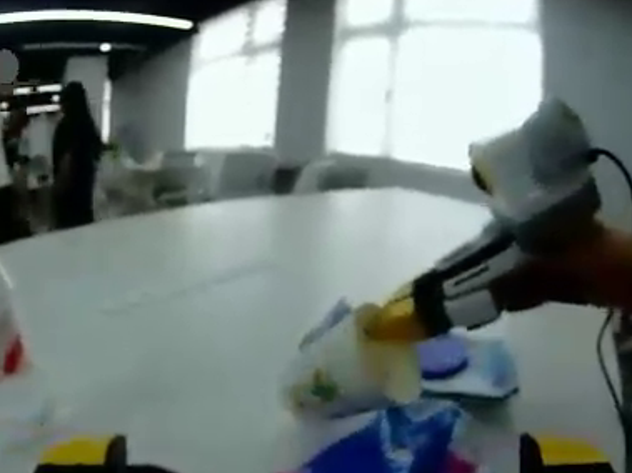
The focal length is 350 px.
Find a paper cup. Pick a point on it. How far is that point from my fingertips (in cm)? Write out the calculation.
Where the fingertips would meet: pixel (313, 425), depth ≈ 12.4 cm
Paper cup: pixel (346, 373), depth ≈ 20.6 cm
Forward = object depth - fingertip depth = 20.6 - 12.4 = 8.2 cm
Right of the fingertips ≈ 1.8 cm
Down from the fingertips ≈ 0.0 cm
Straight-line distance = √(forward² + right² + down²) = √(8.2² + 1.8² + 0.0²) = 8.4 cm
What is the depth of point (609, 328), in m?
0.437
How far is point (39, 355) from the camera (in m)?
0.293
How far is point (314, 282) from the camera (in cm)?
54.7
